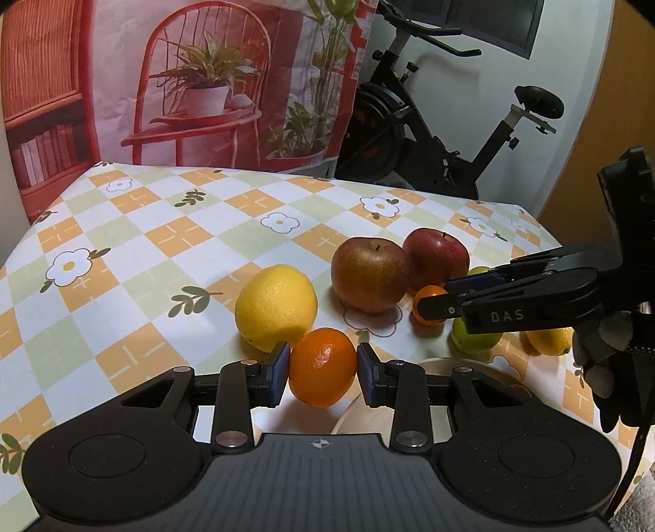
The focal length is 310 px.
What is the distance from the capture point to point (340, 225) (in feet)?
1.194

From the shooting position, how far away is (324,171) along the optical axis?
1.338 meters

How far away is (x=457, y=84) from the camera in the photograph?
3.812 ft

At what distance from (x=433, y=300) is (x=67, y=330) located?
0.974ft

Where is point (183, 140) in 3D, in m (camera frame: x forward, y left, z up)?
(0.709, 0.374, 0.367)

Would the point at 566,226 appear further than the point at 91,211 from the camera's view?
Yes

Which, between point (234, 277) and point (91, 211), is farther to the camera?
point (91, 211)

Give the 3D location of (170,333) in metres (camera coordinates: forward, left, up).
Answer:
(0.209, 0.115, -0.043)

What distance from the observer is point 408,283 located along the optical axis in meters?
0.248

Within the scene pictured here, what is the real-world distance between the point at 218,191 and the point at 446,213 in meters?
0.347

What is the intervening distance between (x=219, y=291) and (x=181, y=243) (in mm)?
79

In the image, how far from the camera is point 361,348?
0.141 meters

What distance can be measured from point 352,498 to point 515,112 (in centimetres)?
129.2

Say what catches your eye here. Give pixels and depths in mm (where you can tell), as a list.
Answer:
- flowered tablecloth (164,229): 297 mm
- exercise bike (448,170)
- yellow lemon (276,313): 187 mm
- wooden bowl (483,368)
- brownish apple (369,276): 229 mm
- red apple (436,258): 259 mm

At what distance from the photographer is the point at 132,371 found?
178mm

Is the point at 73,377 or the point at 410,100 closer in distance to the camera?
the point at 73,377

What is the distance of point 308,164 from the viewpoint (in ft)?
3.975

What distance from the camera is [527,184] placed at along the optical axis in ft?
3.862
